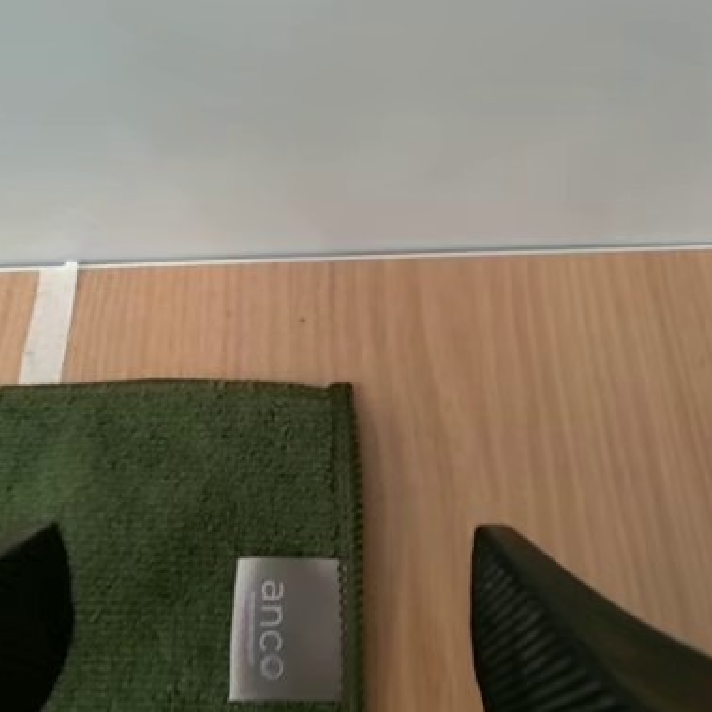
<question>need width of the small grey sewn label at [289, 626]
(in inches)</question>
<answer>1.0 in</answer>
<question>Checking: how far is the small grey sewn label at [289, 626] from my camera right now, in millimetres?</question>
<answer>171 mm</answer>
